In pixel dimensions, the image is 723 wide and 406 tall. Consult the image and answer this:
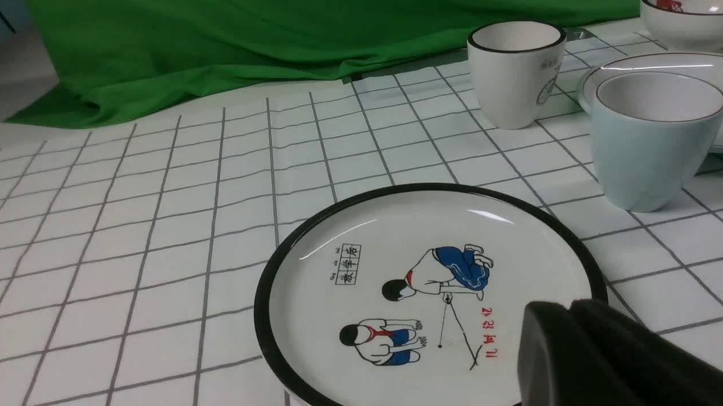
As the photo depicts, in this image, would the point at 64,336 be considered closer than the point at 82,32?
Yes

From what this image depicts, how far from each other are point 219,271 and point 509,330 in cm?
18.7

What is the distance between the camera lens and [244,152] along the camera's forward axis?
0.47m

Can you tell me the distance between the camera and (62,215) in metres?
0.42

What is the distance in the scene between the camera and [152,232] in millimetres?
384

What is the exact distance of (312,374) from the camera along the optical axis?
25.8cm

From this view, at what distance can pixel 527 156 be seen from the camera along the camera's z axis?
0.41 metres

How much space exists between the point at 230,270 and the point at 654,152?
0.27 m

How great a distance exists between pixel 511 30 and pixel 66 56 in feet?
1.50

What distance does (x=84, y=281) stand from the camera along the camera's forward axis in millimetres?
348

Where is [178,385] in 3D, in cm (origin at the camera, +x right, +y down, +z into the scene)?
(-9.7, 9.7, 27.2)

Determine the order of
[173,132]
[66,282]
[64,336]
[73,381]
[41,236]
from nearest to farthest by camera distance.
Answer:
[73,381] < [64,336] < [66,282] < [41,236] < [173,132]

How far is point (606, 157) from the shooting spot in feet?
1.08

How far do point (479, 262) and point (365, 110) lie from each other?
0.790 ft

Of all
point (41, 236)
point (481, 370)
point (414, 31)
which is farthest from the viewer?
point (414, 31)

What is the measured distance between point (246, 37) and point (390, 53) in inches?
6.33

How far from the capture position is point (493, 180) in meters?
0.39

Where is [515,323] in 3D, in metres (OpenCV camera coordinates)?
(0.082, 0.064, 0.273)

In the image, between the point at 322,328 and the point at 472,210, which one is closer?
the point at 322,328

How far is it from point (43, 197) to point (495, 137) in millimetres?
389

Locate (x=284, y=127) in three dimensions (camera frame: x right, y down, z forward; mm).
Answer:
(-74, -72, 495)

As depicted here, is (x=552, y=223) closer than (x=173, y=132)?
Yes

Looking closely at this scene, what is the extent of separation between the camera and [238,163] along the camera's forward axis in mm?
450
